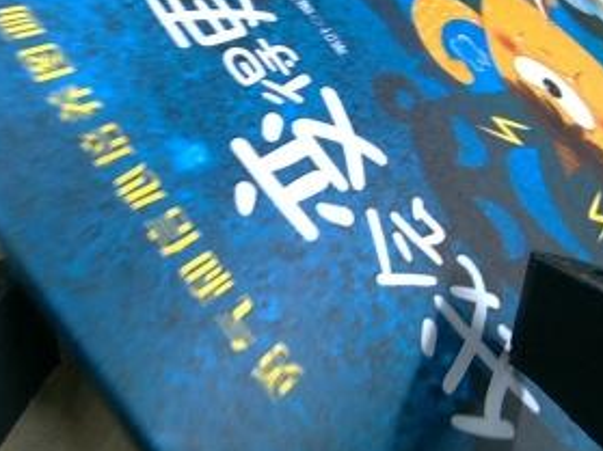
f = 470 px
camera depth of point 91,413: 10 cm.
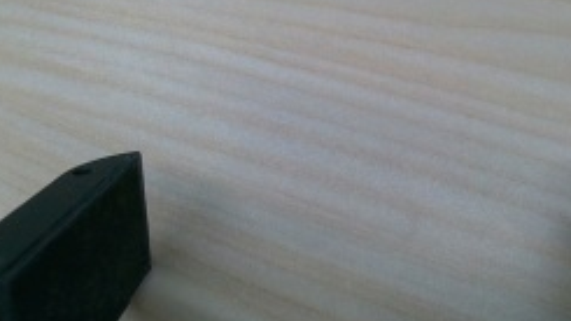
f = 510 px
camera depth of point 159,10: 13 cm.
